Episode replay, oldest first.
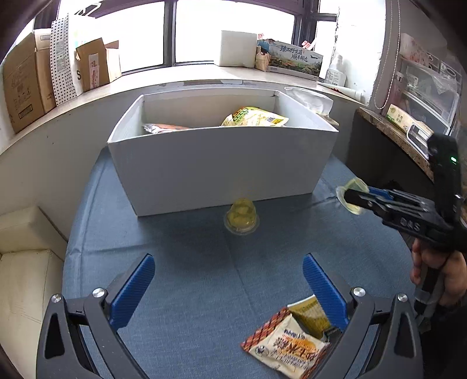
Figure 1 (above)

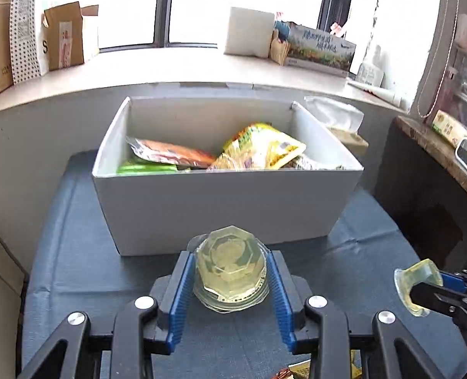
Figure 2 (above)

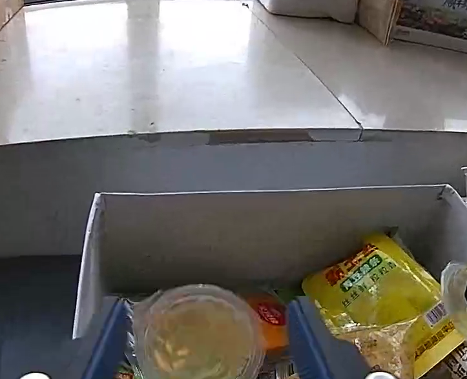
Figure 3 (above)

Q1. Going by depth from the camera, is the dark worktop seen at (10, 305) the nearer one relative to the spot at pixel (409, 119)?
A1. yes

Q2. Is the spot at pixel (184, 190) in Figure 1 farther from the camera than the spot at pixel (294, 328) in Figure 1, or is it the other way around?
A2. the spot at pixel (184, 190) in Figure 1

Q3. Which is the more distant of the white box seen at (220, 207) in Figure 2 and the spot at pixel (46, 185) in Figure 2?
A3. the spot at pixel (46, 185) in Figure 2

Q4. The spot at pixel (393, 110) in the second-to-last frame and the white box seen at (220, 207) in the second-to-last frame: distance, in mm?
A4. 643 millimetres

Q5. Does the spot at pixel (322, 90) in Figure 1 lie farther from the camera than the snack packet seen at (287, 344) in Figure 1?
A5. yes

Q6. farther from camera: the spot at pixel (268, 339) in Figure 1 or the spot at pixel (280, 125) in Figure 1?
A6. the spot at pixel (280, 125) in Figure 1

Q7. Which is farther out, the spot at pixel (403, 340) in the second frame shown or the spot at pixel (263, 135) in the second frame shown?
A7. the spot at pixel (263, 135) in the second frame shown

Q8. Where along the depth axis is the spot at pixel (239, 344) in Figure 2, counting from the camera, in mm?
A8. 198 millimetres

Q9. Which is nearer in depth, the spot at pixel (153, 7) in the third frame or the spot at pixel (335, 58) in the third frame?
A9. the spot at pixel (335, 58) in the third frame

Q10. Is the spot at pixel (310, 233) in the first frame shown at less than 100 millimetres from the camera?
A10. no

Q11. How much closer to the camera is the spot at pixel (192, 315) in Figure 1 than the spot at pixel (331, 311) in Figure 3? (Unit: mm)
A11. 120 millimetres

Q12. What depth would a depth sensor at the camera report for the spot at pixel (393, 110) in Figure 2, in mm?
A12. 559 millimetres

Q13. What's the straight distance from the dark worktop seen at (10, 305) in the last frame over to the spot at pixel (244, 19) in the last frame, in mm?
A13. 530 millimetres

